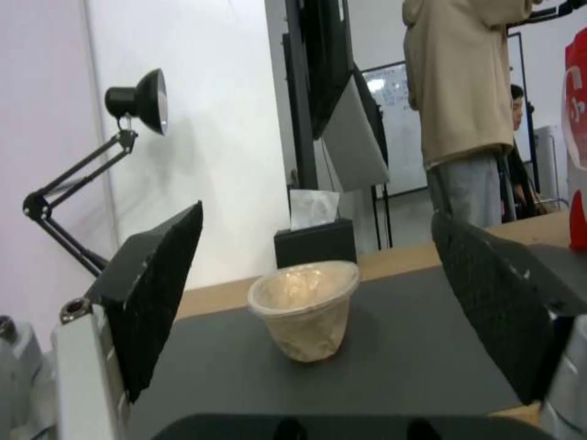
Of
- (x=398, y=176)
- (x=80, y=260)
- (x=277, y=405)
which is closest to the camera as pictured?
(x=277, y=405)

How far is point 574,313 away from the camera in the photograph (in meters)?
0.073

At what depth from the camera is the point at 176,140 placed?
89.9 centimetres

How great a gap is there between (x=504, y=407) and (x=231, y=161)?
0.787 m

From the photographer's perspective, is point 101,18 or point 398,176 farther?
point 398,176

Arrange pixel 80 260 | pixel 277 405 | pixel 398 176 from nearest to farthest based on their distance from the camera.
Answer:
pixel 277 405 < pixel 80 260 < pixel 398 176

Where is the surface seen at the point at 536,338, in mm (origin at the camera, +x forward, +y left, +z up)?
(79, -66, -24)

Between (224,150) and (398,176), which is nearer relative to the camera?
(224,150)

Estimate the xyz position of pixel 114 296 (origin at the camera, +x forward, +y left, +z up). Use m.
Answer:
(0.082, 0.050, -0.016)

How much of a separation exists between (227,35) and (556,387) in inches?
37.95

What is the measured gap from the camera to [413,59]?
1.402 m

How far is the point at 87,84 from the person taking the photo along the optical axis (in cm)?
87.4

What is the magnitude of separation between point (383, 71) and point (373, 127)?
116.0 cm

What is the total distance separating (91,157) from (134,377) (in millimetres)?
782

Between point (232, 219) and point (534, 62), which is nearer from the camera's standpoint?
point (232, 219)

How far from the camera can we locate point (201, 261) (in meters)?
0.906

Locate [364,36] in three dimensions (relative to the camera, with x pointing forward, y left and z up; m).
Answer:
(3.017, -0.733, 1.418)

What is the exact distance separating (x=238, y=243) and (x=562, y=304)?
86.2 cm

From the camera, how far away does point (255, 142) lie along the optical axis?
2.955 feet

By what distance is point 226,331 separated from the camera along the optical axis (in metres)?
0.518

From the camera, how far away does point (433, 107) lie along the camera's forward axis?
4.248ft

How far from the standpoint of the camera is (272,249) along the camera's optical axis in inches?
35.53

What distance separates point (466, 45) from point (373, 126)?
73.4 centimetres
